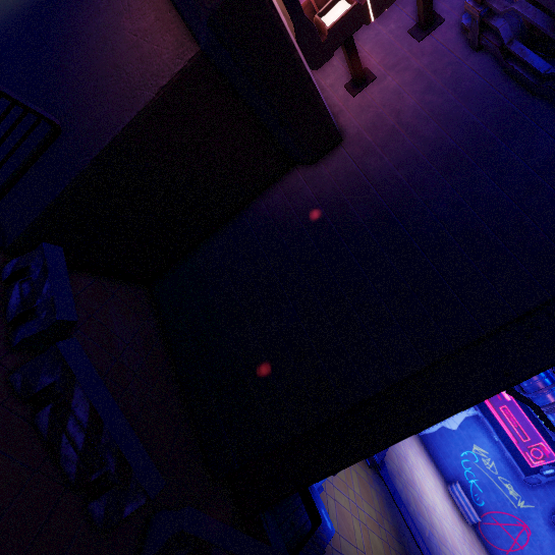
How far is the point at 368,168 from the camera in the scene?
6.19 m

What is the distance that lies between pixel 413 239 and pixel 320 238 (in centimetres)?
174

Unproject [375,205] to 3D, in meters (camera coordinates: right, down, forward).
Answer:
(1.83, -1.34, 5.98)

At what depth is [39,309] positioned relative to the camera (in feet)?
16.6

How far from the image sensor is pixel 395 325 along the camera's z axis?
538cm

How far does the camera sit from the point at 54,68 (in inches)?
249

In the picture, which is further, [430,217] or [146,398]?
[146,398]

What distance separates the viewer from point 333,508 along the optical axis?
9.09 m

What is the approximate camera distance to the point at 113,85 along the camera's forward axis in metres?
5.25

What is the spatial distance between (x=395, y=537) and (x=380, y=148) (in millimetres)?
12689

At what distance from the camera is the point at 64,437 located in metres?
4.52

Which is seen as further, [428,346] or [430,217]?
[430,217]

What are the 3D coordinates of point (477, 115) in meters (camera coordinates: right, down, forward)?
(3.43, -2.77, 5.44)

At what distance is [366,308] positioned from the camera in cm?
567

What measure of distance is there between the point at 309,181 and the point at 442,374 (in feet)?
14.5

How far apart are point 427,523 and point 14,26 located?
21.8m

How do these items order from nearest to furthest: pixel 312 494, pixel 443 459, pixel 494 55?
pixel 494 55 < pixel 312 494 < pixel 443 459

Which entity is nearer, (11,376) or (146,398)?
(11,376)

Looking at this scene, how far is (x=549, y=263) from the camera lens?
14.9ft

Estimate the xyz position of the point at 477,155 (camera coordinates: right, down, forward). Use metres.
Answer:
(3.35, -2.04, 5.31)

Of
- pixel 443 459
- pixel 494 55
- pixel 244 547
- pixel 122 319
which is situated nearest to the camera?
pixel 244 547

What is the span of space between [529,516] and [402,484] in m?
12.0

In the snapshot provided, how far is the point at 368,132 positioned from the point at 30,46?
23.6 feet
